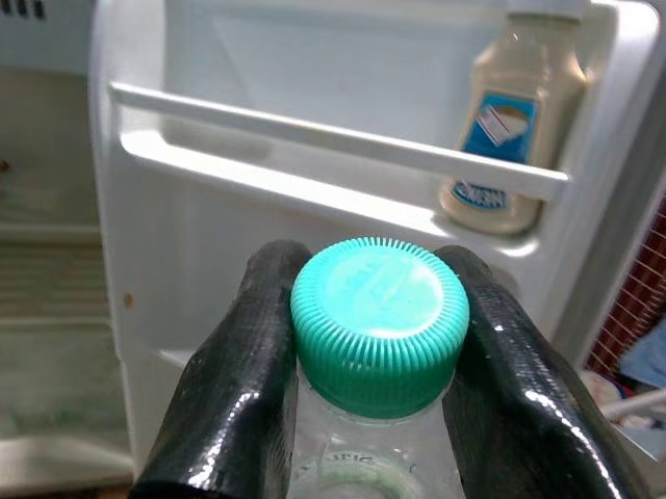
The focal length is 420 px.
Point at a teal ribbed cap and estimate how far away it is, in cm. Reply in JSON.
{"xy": [380, 309], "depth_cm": 6.8}
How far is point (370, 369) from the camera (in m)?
0.063
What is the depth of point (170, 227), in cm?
39.8
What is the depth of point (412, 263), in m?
0.076
